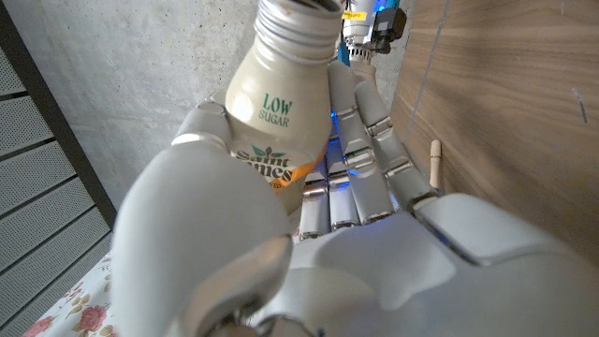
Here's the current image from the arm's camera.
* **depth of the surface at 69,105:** 102.5 cm
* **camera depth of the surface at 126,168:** 114.8 cm
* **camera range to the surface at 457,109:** 38.8 cm
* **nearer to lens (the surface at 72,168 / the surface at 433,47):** The surface at 433,47
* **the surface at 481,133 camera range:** 32.2 cm
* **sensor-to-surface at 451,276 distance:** 5.4 cm
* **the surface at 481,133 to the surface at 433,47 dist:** 28.3 cm
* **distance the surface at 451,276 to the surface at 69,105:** 154.2 cm
